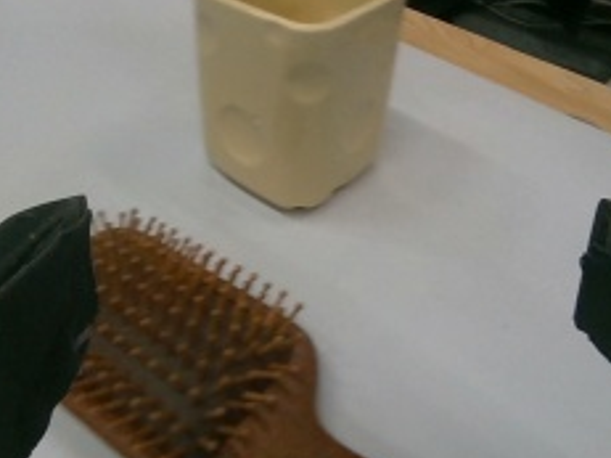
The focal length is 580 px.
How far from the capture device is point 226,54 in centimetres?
26.0

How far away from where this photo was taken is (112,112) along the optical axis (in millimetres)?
365

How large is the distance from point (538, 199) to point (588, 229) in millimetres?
30

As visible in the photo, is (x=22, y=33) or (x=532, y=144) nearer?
(x=532, y=144)

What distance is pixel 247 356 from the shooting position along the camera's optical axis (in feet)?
0.71

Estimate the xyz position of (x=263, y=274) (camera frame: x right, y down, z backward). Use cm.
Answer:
(-2.1, 2.1, -27.9)

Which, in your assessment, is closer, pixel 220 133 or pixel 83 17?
pixel 220 133

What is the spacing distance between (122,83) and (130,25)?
0.09 metres

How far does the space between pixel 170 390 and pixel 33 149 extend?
0.659 feet

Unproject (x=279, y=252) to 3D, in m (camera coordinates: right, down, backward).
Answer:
(-0.014, 0.012, -0.289)

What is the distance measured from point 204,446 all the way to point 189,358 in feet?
0.10

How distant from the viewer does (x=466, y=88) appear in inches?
16.04

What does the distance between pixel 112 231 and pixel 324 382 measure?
0.365 feet

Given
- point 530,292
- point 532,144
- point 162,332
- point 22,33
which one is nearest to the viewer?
point 162,332

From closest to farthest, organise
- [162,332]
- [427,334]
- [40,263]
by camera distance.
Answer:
[40,263]
[162,332]
[427,334]

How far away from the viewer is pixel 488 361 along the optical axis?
0.832 feet

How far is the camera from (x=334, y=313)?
0.873ft

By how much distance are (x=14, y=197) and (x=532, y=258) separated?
27.5 centimetres

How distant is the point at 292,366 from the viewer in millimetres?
224

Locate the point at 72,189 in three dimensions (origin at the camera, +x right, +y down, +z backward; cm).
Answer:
(-12.9, -2.2, -31.2)

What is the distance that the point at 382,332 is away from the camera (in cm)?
26.0

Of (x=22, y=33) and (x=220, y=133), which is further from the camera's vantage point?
(x=22, y=33)

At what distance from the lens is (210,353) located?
21.6cm
